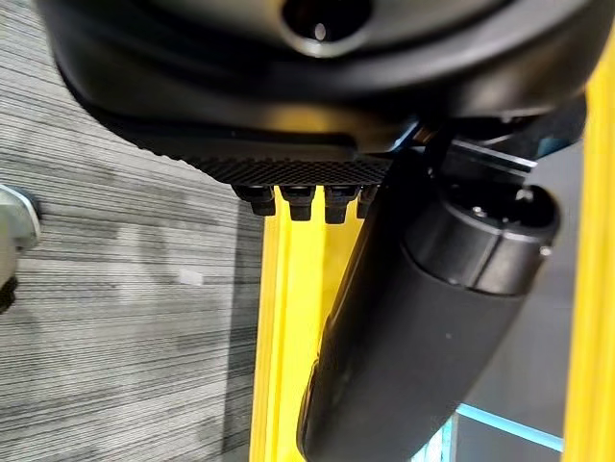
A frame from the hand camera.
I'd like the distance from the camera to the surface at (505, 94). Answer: ~1.8 in.
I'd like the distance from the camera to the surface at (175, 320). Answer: ~20.2 in.
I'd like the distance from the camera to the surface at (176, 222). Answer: ~20.0 in.
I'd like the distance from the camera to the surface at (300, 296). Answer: ~17.9 in.
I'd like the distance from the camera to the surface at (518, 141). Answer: ~2.2 in.
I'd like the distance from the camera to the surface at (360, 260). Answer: ~2.6 in.
